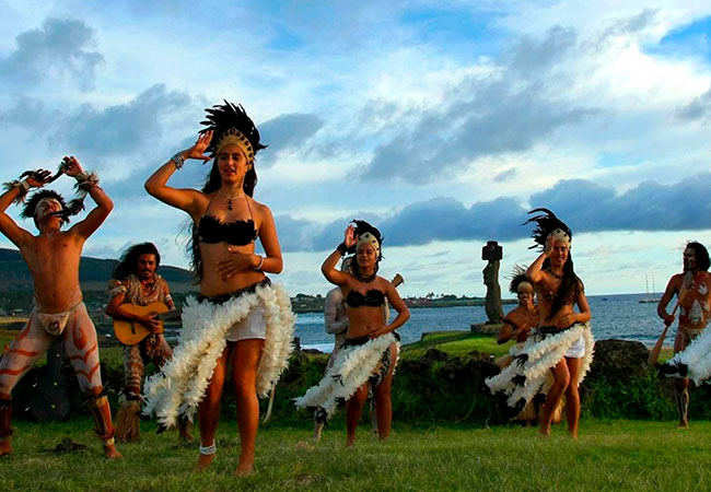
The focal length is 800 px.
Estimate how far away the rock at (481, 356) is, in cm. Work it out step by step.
Opposite edges: (467, 353), (495, 360)
Real size ≈ 40.3 cm
Size in the image = √((495 − 467)² + (360 − 353)²) = 29 px
Depth = focal length × real size ÷ size in the image = 800 × 40.3 ÷ 29 = 1111.7 cm
